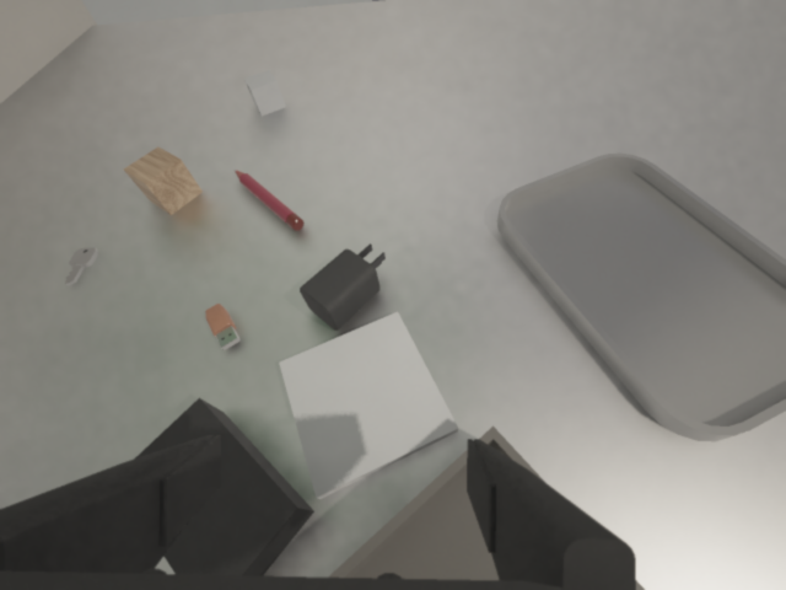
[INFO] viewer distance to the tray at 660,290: 24.0 cm
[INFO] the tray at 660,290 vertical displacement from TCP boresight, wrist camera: 6.0 cm up
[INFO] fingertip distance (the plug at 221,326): 16.2 cm
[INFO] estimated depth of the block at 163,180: 31.5 cm
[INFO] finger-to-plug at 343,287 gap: 12.5 cm
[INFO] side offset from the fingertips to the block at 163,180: 17.9 cm left
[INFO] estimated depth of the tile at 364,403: 21.4 cm
